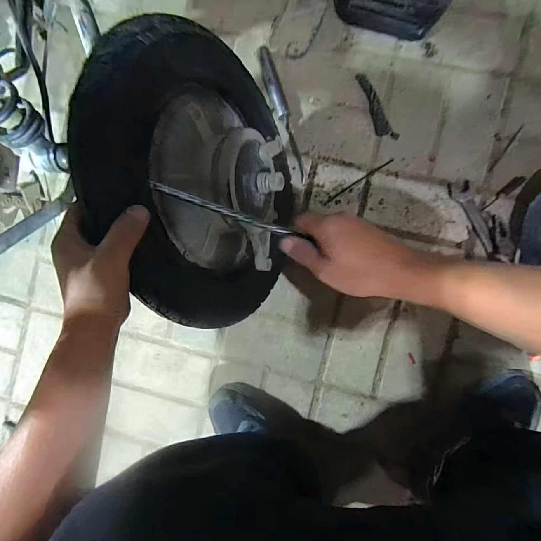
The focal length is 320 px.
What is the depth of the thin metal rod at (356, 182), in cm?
57.4
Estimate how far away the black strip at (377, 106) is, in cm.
56.4
